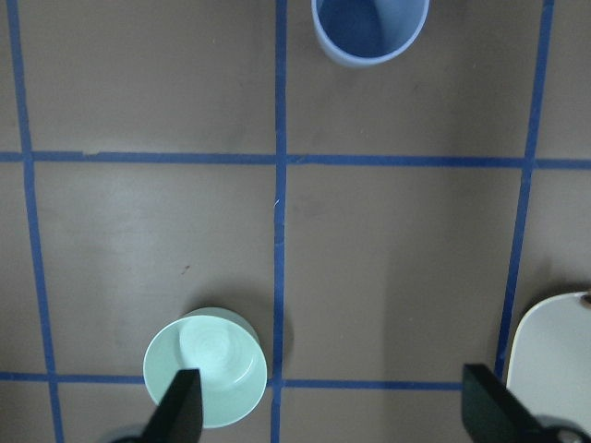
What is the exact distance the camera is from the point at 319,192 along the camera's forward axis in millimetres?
416

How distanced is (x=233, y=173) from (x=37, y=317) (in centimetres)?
26.1

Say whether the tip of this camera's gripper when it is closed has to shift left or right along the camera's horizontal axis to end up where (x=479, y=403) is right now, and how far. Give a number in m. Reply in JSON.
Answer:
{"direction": "right", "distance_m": 0.044}

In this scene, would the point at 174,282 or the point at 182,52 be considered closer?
the point at 182,52

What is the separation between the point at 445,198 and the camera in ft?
1.37

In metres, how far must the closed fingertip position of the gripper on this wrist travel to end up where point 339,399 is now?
0.34

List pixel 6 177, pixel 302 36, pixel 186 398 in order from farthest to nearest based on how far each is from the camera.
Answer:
pixel 6 177, pixel 302 36, pixel 186 398

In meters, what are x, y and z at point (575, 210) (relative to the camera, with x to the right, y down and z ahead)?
(0.271, -0.010, 0.417)

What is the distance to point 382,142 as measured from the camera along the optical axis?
40.5 cm

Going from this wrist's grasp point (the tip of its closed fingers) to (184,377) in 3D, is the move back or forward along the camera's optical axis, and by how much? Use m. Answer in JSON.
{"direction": "back", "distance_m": 0.023}

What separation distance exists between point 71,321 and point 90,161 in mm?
173

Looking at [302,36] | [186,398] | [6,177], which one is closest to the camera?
[186,398]

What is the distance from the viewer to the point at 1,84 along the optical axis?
397mm

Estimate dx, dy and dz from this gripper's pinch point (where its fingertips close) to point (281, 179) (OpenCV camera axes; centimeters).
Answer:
(-2.7, -9.8, 25.4)

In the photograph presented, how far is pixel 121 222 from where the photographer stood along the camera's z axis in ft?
1.40

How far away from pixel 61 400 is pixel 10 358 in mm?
71

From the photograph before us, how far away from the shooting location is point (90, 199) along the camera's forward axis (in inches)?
16.56

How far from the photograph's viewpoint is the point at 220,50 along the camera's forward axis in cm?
38.8

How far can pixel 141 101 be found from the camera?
399 millimetres

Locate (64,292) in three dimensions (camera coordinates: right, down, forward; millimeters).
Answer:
(-241, 73, 444)

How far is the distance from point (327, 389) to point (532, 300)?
0.23 m

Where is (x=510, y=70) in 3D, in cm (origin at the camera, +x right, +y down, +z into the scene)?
(19.3, -13.7, 38.9)

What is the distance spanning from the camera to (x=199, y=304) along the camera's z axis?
0.45 m

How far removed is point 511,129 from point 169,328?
0.38 meters

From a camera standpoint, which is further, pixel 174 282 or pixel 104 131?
pixel 174 282

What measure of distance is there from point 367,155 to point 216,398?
29.4 cm

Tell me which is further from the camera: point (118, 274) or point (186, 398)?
point (118, 274)
